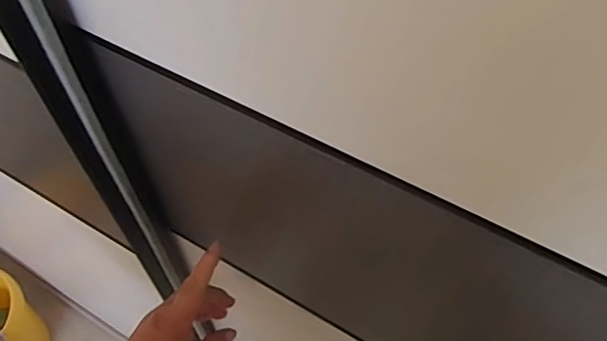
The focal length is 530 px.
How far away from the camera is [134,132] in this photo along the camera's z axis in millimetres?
446

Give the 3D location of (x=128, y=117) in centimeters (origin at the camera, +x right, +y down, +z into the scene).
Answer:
(-14.3, -4.3, 43.2)

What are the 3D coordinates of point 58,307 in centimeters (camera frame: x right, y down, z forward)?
(-65.6, 36.6, 138.8)

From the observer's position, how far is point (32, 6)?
28.6 centimetres

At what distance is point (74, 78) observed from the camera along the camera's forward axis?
33.6cm

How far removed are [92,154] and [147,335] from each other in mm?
158

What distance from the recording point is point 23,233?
159.5cm

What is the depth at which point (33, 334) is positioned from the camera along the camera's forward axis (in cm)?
114.8

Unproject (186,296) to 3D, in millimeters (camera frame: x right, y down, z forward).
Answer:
(-99, 107, 443)

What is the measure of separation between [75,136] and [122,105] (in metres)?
0.059

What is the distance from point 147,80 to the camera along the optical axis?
42.6cm

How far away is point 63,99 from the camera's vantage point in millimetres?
338

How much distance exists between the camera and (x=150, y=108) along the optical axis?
1.456 feet

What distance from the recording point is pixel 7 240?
5.150ft
